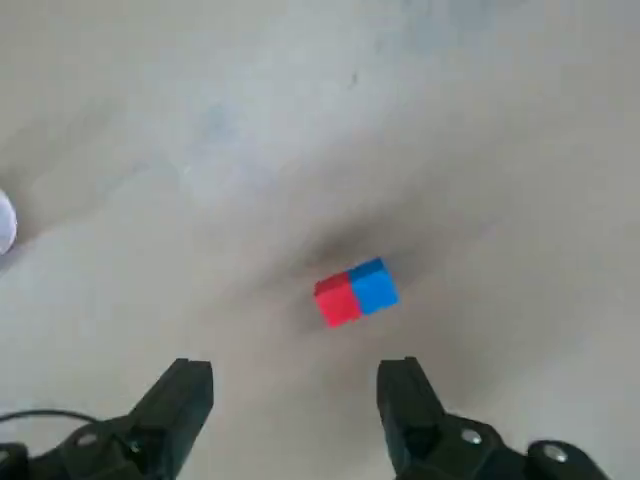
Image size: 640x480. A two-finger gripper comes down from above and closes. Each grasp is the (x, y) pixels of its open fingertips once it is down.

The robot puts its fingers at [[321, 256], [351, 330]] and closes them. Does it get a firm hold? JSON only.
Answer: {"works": true}

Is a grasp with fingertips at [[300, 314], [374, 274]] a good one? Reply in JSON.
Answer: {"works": false, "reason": "finger_hits_object"}

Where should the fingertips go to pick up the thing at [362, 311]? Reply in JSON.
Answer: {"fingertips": [[348, 244], [358, 327]]}

